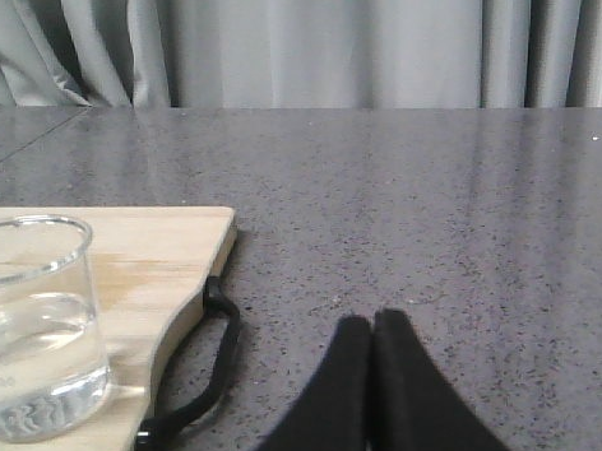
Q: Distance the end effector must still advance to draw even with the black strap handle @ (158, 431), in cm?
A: 7.5 cm
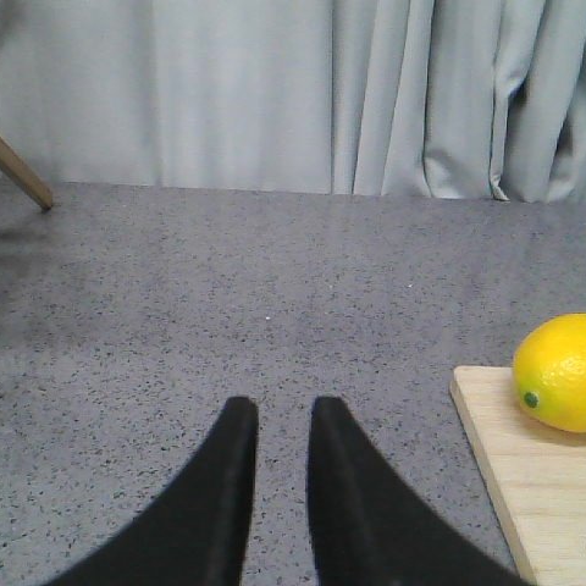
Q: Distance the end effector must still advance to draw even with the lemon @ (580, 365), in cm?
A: 19.6 cm
